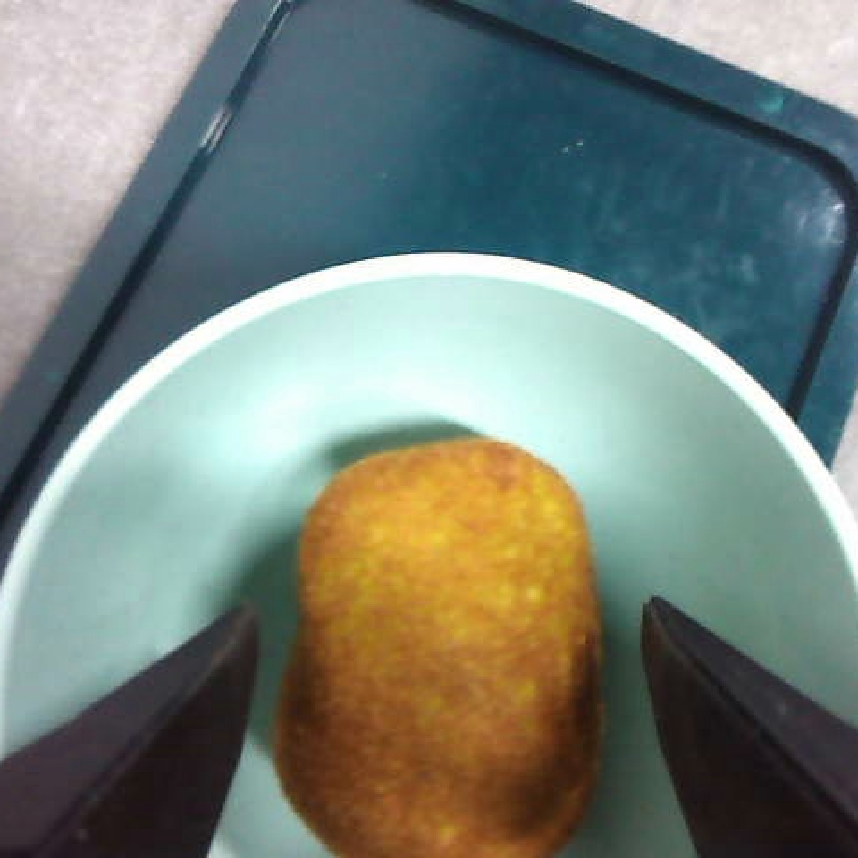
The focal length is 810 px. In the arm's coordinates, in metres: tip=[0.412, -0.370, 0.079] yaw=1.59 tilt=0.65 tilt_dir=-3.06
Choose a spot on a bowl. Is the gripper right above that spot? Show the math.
Bowl: pixel (728, 501)
Spot straight below the gripper: (460, 625)
Gap right in the picture ≈ 0.042 m
Gap up in the picture ≈ 0.019 m
Picture right, in the arm's axes = (cos(yaw), sin(yaw)) = (cos(1.59), sin(1.59)) = (-0.019, 1.000)
Picture up, in the arm's axes = (-sin(yaw), cos(yaw)) = (-1.000, -0.019)
Move = gap right · picture right + gap up · picture up = 0.042 · (-0.019, 1.000) + 0.019 · (-1.000, -0.019) = (-0.020, 0.042) m
New position = tip + move = (0.412, -0.370) + (-0.020, 0.042) = (0.392, -0.328) m
Length of the move = √((-0.020)² + 0.042²) = 0.047 m
Lined up (within 0.02 m)? 0.047 ≥ 0.02, so no
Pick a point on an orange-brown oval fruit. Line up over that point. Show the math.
Orange-brown oval fruit: pixel (445, 646)
Spot straight below the gripper: (460, 625)
Gap right in the picture ≈ -0.002 m
Gap up in the picture ≈ -0.003 m
Picture right, in the arm's axes = (cos(yaw), sin(yaw)) = (cos(1.59), sin(1.59)) = (-0.019, 1.000)
Picture up, in the arm's axes = (-sin(yaw), cos(yaw)) = (-1.000, -0.019)
Move = gap right · picture right + gap up · picture up = -0.002 · (-0.019, 1.000) + (-0.003) · (-1.000, -0.019) = (0.003, -0.002) m
New position = tip + move = (0.412, -0.370) + (0.003, -0.002) = (0.415, -0.372) m
Length of the move = √(0.003² + (-0.002)²) = 0.004 m
Lined up already (within 0.02 m)? 0.004 < 0.02, so yes
